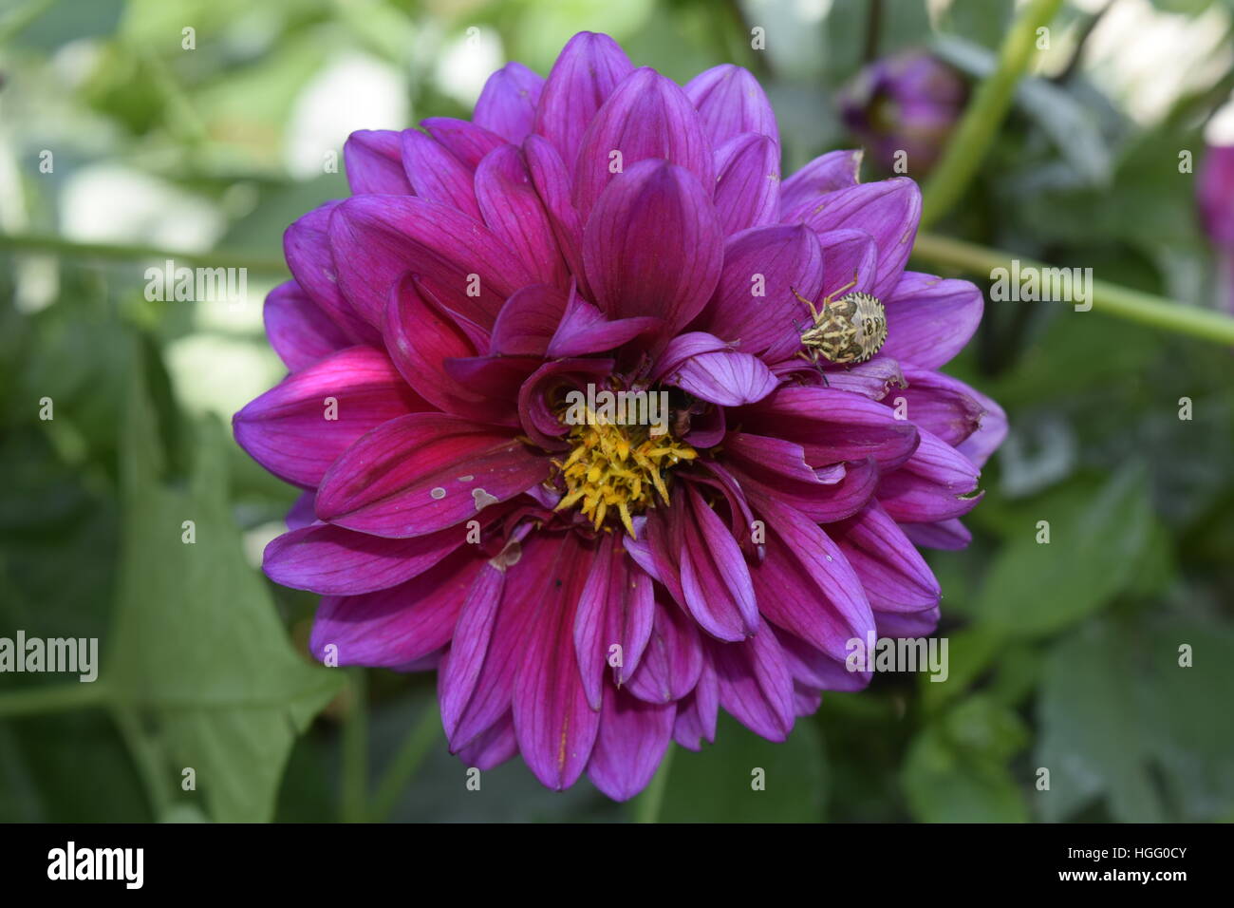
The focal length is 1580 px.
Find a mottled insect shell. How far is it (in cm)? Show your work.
Location: (847, 330)
Edges: (807, 349), (884, 312)
Apparent size = √((884 − 807)² + (349 − 312)²) = 85 px
True size ≈ 1.1 cm
Distance from the camera = focal length × true size ÷ apparent size = 1580 × 1.1 ÷ 85 = 20.4 cm
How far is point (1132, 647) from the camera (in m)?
0.31
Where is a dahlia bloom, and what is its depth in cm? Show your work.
Location: (611, 508)
Edges: (290, 236), (938, 600)
Apparent size = √((938 − 290)² + (600 − 236)²) = 743 px
True size ≈ 9.8 cm
Distance from the camera = focal length × true size ÷ apparent size = 1580 × 9.8 ÷ 743 = 20.8 cm
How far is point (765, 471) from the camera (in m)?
0.21
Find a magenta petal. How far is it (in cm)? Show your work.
Location: (555, 677)
Edges: (551, 785), (560, 539)
Apparent size = √((560 − 551)² + (785 − 539)²) = 246 px
True size ≈ 3.3 cm
Distance from the camera = focal length × true size ÷ apparent size = 1580 × 3.3 ÷ 246 = 21.2 cm
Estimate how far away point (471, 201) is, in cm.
20.6
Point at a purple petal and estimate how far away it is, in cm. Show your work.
Location: (423, 475)
Edges: (317, 497), (542, 457)
Apparent size = √((542 − 317)² + (497 − 457)²) = 229 px
True size ≈ 3.0 cm
Distance from the camera = focal length × true size ÷ apparent size = 1580 × 3.0 ÷ 229 = 20.7 cm
